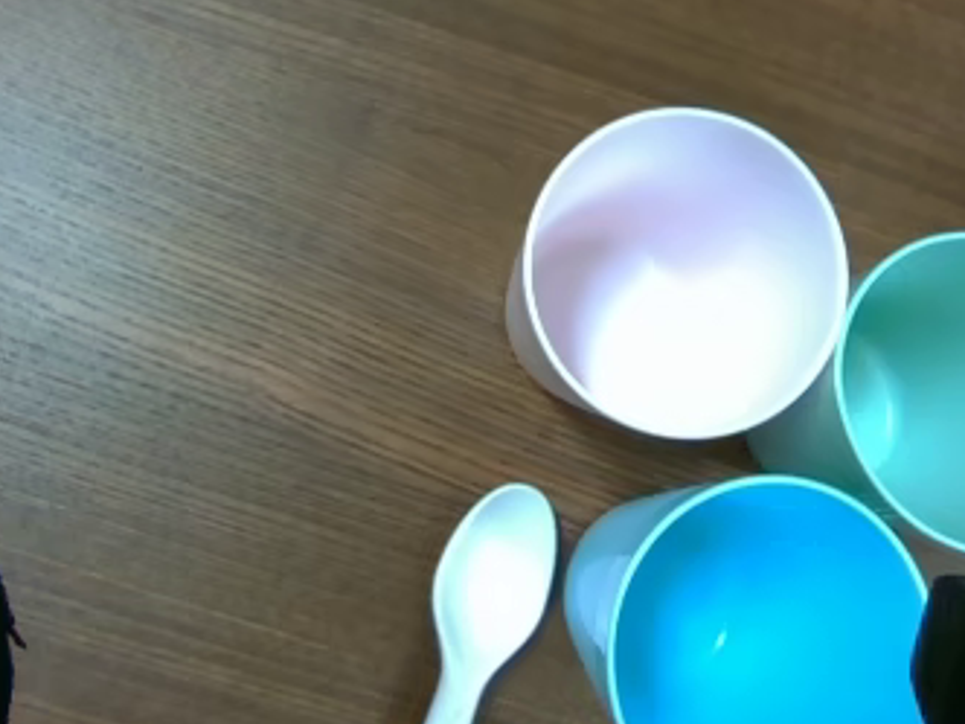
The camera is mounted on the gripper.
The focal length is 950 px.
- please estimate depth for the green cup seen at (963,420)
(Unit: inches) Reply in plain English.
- Approximately 10.5 in.
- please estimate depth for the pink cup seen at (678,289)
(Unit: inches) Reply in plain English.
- Approximately 11.4 in.
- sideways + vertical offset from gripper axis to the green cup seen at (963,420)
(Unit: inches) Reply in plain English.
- The alignment correction needed for the green cup seen at (963,420) in the gripper frame is 5.6 in right and 3.1 in down.
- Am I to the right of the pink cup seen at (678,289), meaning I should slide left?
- No.
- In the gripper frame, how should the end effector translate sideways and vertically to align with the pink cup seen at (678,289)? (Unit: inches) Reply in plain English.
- To center the pink cup seen at (678,289) on the tool axis, the gripper moves 2.5 in right and 2.2 in down.
